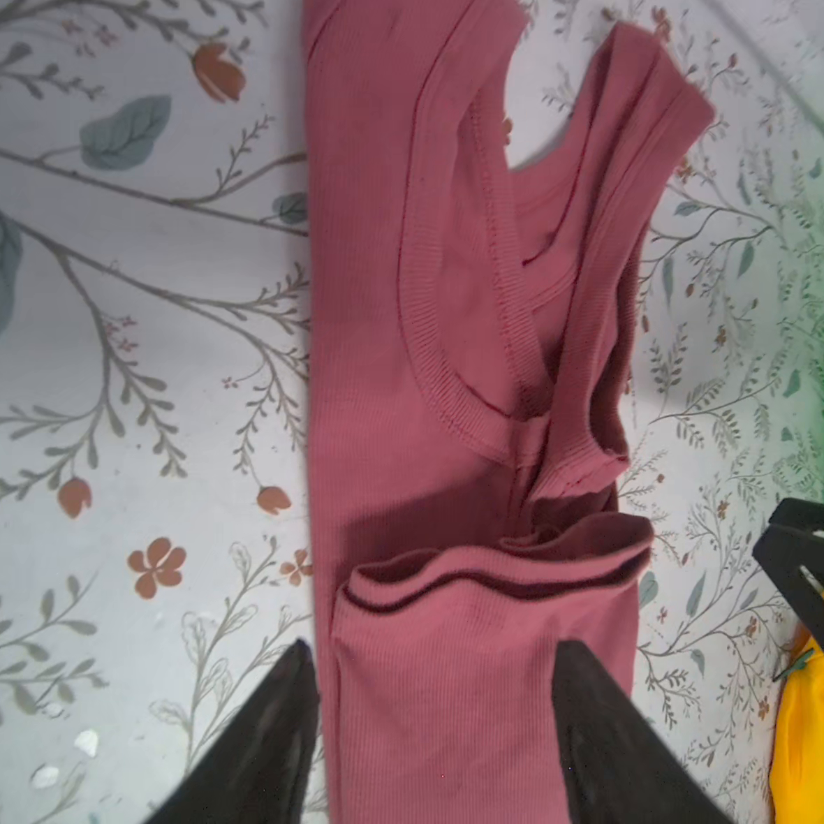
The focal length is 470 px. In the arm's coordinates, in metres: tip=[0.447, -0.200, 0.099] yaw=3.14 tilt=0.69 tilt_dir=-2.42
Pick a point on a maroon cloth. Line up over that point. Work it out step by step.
Maroon cloth: pixel (478, 552)
Going straight down, the gripper lands at: (328, 547)
Offset right in the image ~ 0.052 m
Offset up in the image ~ -0.007 m
Image right, in the arm's axes = (cos(yaw), sin(yaw)) = (cos(3.14), sin(3.14)) = (-1.000, 0.002)
Image up, in the arm's axes = (-sin(yaw), cos(yaw)) = (-0.002, -1.000)
Move = offset right * image right + offset up * image up = 0.052 * (-1.000, 0.002) + (-0.007) * (-0.002, -1.000) = (-0.052, 0.007) m
New position = tip + move = (0.447, -0.200) + (-0.052, 0.007) = (0.395, -0.193) m
Length of the move = sqrt((-0.052)**2 + 0.007**2) = 0.052 m
Lined up before moving (within 0.02 m)? 0.052 >= 0.02, so no
